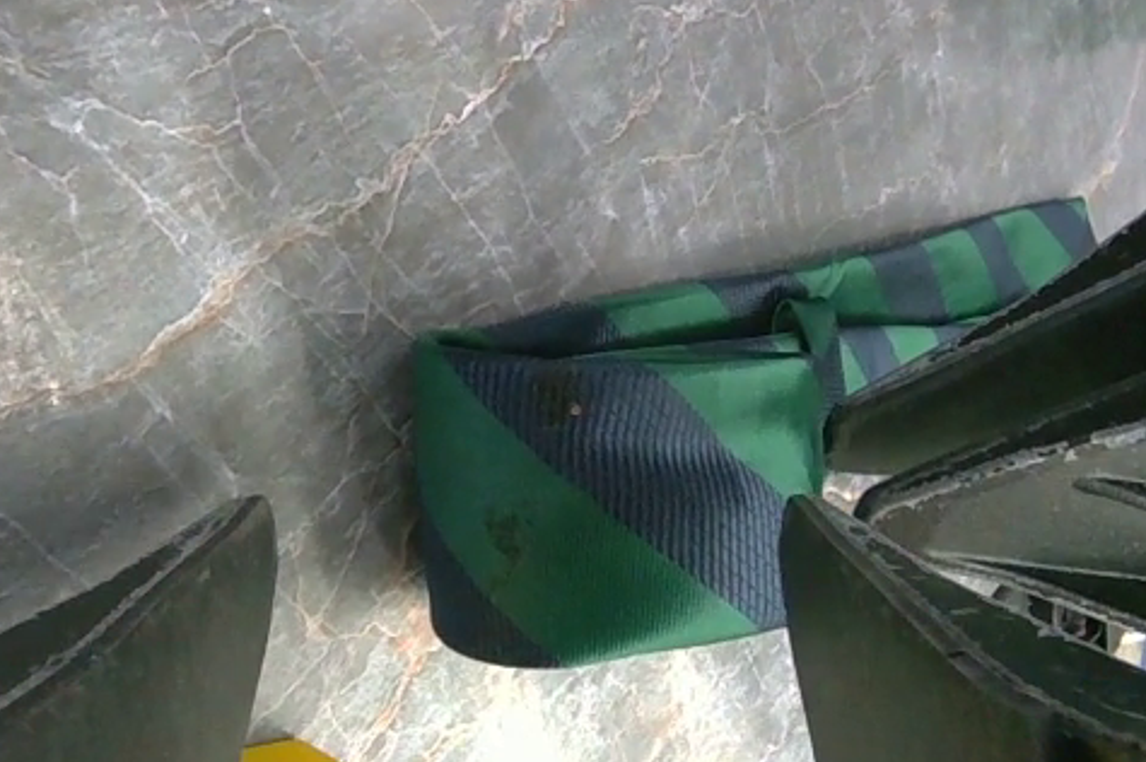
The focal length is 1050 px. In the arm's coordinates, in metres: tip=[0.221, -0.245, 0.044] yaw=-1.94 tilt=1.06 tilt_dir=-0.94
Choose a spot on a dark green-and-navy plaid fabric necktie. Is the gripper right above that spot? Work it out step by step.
Dark green-and-navy plaid fabric necktie: pixel (618, 413)
Going straight down, the gripper lands at: (489, 517)
Offset right in the image ≈ 0.014 m
Offset up in the image ≈ 0.015 m
Image right, in the arm's axes = (cos(yaw), sin(yaw)) = (cos(-1.94), sin(-1.94)) = (-0.361, -0.933)
Image up, in the arm's axes = (-sin(yaw), cos(yaw)) = (0.933, -0.361)
Move = offset right × image right + offset up × image up = 0.014 × (-0.361, -0.933) + 0.015 × (0.933, -0.361) = (0.009, -0.018) m
Target = tip + move = (0.221, -0.245) + (0.009, -0.018) = (0.230, -0.263) m
Length of the move = √(0.009² + (-0.018)²) = 0.02012 m
Lined up (within 0.02 m)? 0.02012 ≥ 0.02, so no
